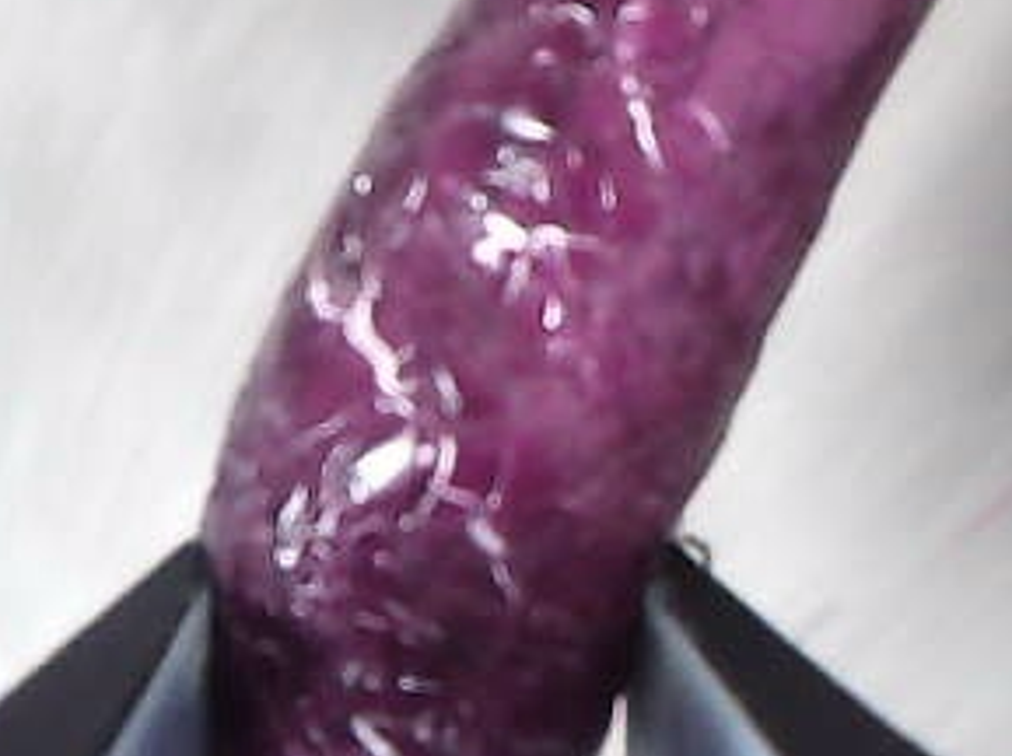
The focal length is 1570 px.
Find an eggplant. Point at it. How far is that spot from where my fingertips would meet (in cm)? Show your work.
Where the fingertips would meet: at (428, 579), depth: about 13.4 cm
Eggplant: at (684, 176), depth: about 10.7 cm
Forward = object depth - fingertip depth = 10.7 - 13.4 = -2.7 cm
Right of the fingertips: about 1.7 cm
Down from the fingertips: about -3.3 cm
Distance = sqrt(forward^2 + right^2 + down^2) = sqrt((-2.7)^2 + 1.7^2 + (-3.3)^2) = 4.6 cm
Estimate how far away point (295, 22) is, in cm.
27.0
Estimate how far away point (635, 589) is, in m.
0.118
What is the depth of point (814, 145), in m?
0.111
